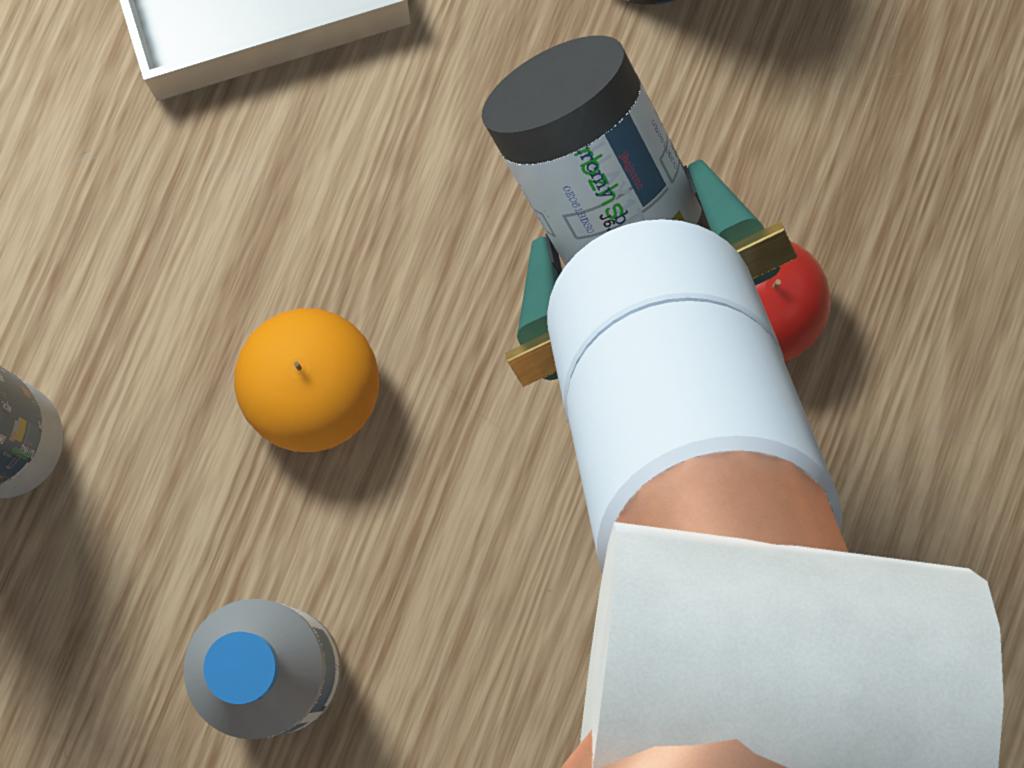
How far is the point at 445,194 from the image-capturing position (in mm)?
892

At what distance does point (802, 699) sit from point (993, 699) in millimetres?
46

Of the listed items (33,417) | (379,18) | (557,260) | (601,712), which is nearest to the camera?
(601,712)

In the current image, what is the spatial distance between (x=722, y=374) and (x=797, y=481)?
0.047 metres

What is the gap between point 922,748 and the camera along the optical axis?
1.344 ft

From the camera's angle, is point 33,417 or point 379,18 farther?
point 379,18

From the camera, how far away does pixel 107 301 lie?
34.73 inches

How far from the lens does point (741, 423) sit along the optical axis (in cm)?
49.8

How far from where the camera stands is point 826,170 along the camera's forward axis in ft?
2.936

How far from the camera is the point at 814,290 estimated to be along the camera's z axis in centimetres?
83.0

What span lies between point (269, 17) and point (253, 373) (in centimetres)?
20.7

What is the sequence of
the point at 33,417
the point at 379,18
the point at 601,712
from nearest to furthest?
the point at 601,712
the point at 33,417
the point at 379,18

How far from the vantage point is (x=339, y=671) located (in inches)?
33.02

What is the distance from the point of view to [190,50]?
902 mm

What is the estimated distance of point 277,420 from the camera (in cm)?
81.6

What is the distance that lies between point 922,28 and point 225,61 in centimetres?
36.4

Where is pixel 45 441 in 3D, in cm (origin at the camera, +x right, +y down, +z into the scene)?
(-22.7, 2.8, 83.9)

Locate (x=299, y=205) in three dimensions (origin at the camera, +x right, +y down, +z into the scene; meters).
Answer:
(-0.110, -0.092, 0.891)

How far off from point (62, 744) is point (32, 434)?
15.5cm

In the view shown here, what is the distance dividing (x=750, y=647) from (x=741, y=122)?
0.527m

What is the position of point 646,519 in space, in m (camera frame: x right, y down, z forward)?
(0.038, 0.038, 0.486)
